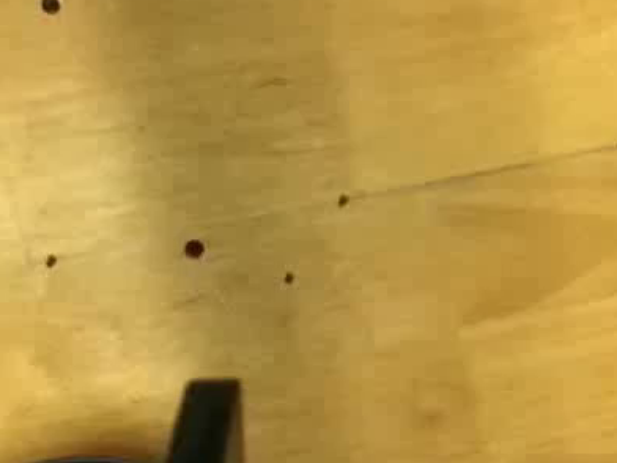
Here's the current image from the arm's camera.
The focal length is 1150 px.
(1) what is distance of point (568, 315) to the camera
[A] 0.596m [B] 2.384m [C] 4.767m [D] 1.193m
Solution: [A]
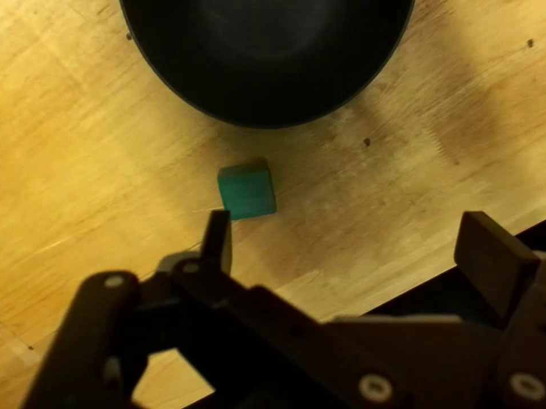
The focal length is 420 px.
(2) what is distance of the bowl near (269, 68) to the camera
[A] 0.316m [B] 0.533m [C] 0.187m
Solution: [A]
